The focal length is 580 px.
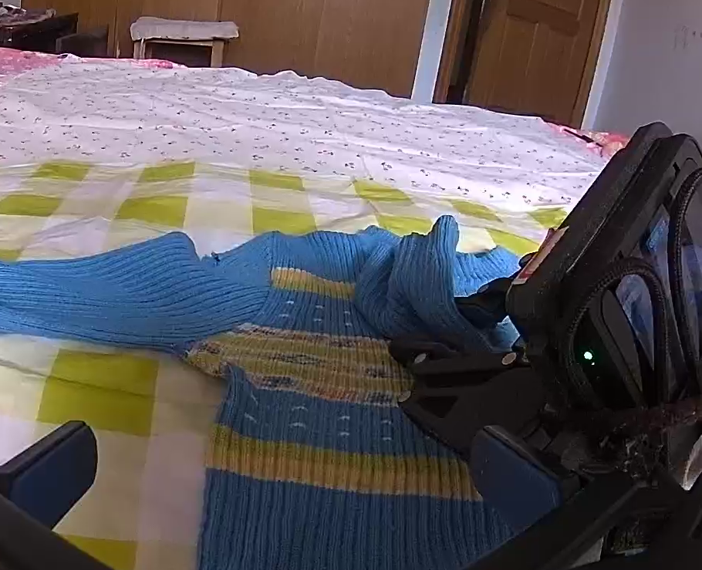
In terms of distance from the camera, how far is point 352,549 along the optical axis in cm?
22.2

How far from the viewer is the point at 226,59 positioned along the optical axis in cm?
216.3

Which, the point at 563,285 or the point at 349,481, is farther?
the point at 349,481

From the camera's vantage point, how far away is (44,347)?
0.278m

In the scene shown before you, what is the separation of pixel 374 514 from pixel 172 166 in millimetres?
458

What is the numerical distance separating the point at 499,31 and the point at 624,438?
9.566 ft

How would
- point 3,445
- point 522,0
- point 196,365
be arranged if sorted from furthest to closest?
point 522,0
point 196,365
point 3,445

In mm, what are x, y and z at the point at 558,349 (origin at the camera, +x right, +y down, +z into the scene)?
(53, 16, 139)

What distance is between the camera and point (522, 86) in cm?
287.4

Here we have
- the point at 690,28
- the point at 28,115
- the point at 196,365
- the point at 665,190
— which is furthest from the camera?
the point at 690,28

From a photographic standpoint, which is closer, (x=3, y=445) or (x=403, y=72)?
(x=3, y=445)

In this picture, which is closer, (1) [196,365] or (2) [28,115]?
(1) [196,365]

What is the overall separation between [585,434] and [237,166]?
1.752 feet

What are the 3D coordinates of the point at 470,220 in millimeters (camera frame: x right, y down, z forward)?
(124, -66, 583)

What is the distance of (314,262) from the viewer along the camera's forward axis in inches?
16.33

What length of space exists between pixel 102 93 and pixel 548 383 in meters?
0.942

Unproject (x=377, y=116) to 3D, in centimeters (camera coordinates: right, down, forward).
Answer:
(5.0, -29.3, 97.7)

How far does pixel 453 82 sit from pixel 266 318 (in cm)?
291.3

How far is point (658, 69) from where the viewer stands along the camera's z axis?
8.277 ft

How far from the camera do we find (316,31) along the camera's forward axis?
2185mm

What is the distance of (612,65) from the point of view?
2.924 metres

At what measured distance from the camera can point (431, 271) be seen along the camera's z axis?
0.344 meters

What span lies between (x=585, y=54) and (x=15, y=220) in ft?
10.621
